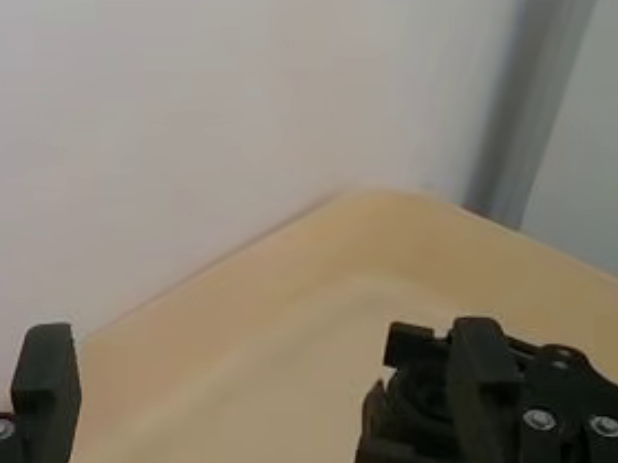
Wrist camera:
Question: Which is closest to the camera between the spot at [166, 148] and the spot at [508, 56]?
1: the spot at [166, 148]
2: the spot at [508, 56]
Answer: 1

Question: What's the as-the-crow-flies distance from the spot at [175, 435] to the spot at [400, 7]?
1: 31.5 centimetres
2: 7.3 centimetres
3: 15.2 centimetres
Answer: 1

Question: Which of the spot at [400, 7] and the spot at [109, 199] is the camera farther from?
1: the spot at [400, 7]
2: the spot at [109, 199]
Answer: 1

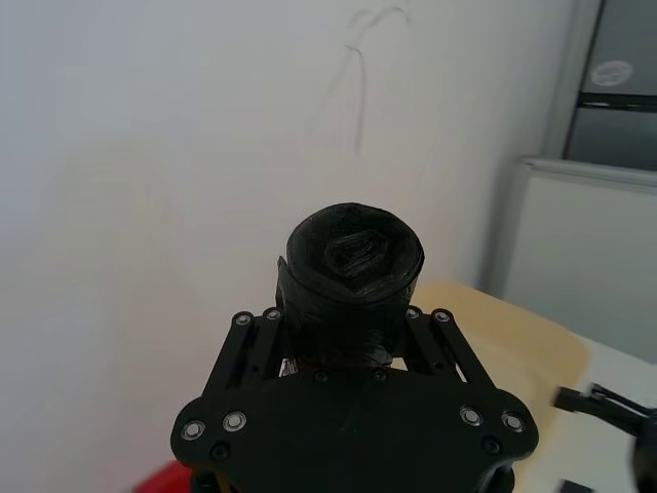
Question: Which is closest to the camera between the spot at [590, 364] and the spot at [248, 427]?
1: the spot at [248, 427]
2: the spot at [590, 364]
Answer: 1

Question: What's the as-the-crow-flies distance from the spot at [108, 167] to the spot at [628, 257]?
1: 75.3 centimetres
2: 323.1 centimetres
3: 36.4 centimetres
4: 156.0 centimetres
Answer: 1

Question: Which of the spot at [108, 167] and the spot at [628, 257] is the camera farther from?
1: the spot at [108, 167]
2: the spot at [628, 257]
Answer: 2

